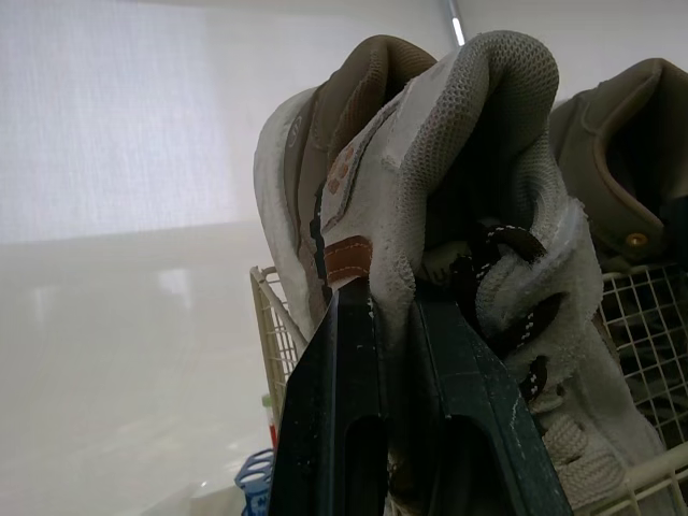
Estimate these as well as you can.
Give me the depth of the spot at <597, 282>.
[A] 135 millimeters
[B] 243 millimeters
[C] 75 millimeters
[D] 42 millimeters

[C] 75 millimeters

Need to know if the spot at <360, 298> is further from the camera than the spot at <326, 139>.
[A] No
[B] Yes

[A] No

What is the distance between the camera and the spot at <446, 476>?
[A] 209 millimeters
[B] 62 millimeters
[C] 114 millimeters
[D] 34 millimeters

[B] 62 millimeters

